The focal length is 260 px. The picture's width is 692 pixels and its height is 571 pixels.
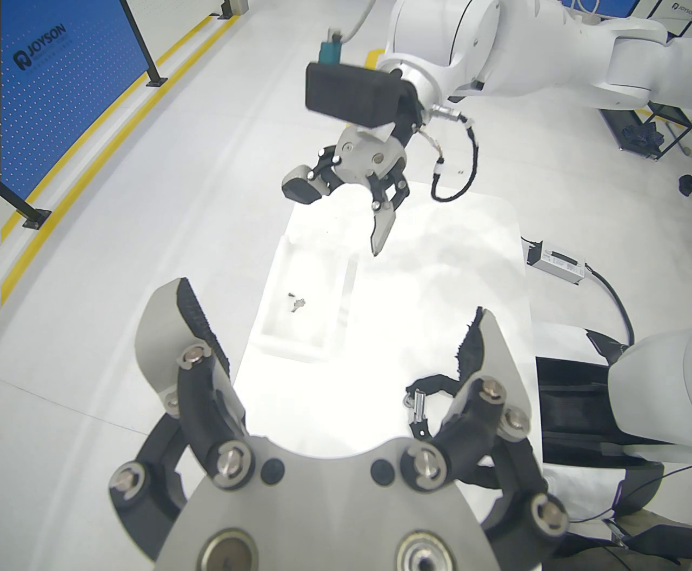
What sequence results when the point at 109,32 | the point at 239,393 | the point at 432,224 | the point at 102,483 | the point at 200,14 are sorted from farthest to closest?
the point at 200,14 > the point at 109,32 > the point at 102,483 > the point at 432,224 > the point at 239,393

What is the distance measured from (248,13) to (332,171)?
4108 millimetres

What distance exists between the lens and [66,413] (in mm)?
1012

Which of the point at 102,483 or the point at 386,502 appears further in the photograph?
the point at 102,483

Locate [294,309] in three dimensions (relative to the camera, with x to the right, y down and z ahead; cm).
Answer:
(-7.8, 4.1, 55.1)

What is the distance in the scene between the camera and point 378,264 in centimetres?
61.8

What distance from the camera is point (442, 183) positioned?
163.2 centimetres

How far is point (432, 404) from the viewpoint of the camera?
48.9 centimetres

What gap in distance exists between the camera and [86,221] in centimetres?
144.1

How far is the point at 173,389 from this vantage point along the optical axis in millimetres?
85

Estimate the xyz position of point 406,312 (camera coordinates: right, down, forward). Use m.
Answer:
(0.166, 0.051, 0.569)

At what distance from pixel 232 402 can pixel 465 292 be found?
2.005ft

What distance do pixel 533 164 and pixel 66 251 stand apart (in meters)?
2.98

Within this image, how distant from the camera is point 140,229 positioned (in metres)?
1.43

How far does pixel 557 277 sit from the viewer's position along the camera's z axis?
1341 millimetres

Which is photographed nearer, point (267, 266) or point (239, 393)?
point (239, 393)

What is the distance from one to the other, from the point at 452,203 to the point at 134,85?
9.186 feet

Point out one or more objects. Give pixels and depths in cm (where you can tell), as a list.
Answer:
- key (297, 305): 55.5 cm
- cable (614, 294)
